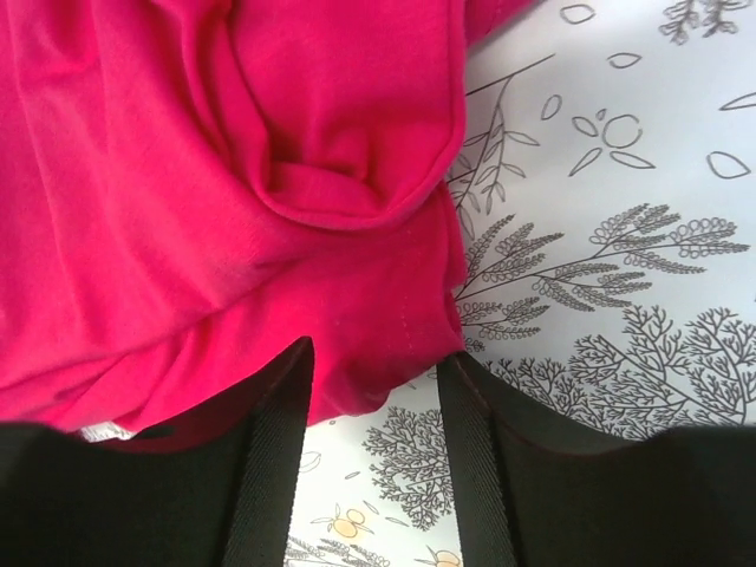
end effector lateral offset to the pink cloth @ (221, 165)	Left: 38 mm
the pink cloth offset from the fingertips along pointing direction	16 mm
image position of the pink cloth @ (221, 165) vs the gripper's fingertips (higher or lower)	Higher
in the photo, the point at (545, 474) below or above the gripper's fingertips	Below
